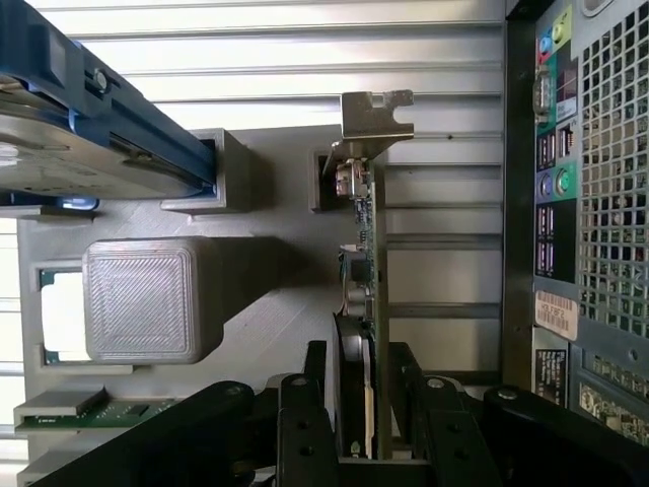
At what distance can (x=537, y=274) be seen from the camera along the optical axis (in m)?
0.204

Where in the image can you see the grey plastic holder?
(275, 293)

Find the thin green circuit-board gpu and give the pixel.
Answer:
(371, 244)

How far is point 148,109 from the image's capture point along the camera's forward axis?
12.8cm

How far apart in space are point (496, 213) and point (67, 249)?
0.251 m

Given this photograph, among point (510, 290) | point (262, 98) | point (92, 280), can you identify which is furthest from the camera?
point (262, 98)

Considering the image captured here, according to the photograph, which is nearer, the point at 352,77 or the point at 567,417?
the point at 567,417

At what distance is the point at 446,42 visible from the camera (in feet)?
0.741

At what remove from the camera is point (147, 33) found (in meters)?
0.236

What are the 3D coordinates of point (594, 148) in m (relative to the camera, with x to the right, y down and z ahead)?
(0.108, -0.040, 0.157)

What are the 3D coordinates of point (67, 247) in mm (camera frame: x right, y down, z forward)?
(-152, -1, 234)

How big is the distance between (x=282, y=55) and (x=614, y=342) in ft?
0.707

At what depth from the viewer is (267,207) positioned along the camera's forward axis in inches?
8.92

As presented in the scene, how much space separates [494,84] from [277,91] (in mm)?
124

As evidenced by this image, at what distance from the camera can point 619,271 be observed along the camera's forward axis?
0.472 feet

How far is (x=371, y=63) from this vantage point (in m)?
0.229

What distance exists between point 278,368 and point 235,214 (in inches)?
3.59

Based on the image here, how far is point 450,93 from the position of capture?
22.7 centimetres

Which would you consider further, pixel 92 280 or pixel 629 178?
pixel 629 178
